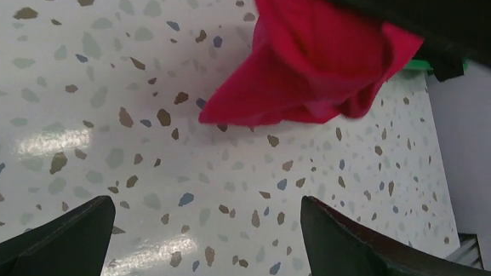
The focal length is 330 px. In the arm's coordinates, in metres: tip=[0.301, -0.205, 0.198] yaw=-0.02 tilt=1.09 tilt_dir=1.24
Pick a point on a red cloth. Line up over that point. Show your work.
Red cloth: at (322, 60)
Where the gripper would land: (110, 202)
Error right in the picture ≈ 0.033 m
Error up in the picture ≈ 0.060 m
Picture right, in the arm's axes = (cos(yaw), sin(yaw)) = (cos(-0.02), sin(-0.02)) = (1.000, -0.020)
Picture up, in the arm's axes = (-sin(yaw), cos(yaw)) = (0.020, 1.000)
Move = error right × picture right + error up × picture up = 0.033 × (1.000, -0.020) + 0.060 × (0.020, 1.000) = (0.034, 0.059) m
Target = tip + move = (0.301, -0.205) + (0.034, 0.059) = (0.335, -0.146) m
Distance to move = √(0.034² + 0.059²) = 0.068 m
Already lined up (within 0.02 m)? 0.068 ≥ 0.02, so no
